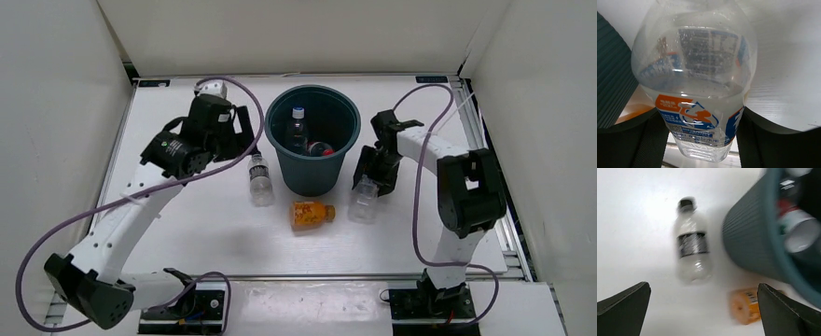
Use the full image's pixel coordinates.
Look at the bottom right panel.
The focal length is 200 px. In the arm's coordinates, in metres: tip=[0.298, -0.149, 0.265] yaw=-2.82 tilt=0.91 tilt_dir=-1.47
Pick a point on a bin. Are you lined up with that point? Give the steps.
Bin: at (753, 238)
Spot straight below the gripper: (673, 273)
Offset right in the image ~ 0.083 m
Offset up in the image ~ 0.049 m
Image right, in the arm's axes = (cos(yaw), sin(yaw)) = (cos(-2.82), sin(-2.82)) = (-0.949, -0.316)
Image up, in the arm's axes = (-sin(yaw), cos(yaw)) = (0.316, -0.949)
Move = offset right * image right + offset up * image up = 0.083 * (-0.949, -0.316) + 0.049 * (0.316, -0.949) = (-0.063, -0.073) m
New position = tip + move = (0.298, -0.149) + (-0.063, -0.073) = (0.235, -0.222) m
Length of the move = sqrt((-0.063)**2 + (-0.073)**2) = 0.096 m
Lined up (within 0.02 m)? 0.096 >= 0.02, so no
